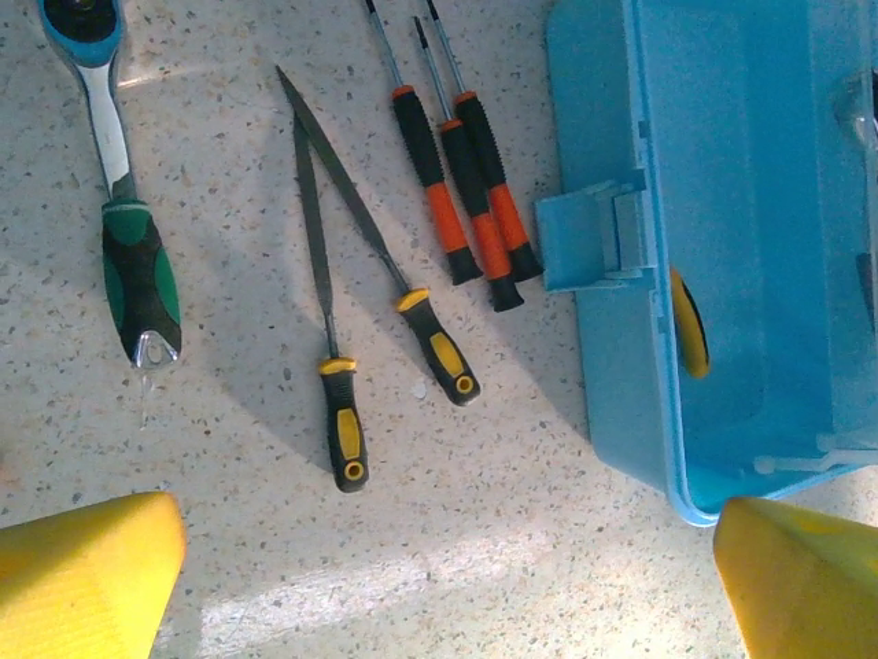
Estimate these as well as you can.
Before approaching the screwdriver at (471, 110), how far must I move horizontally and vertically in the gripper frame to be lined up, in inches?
Right by 0.4 inches / up by 2.0 inches.
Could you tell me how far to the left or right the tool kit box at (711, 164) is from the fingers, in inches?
Right by 6.2 inches.
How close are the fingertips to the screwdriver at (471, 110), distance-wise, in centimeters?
21.3 centimeters.
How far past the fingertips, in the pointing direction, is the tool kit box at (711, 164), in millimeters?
263 millimeters.
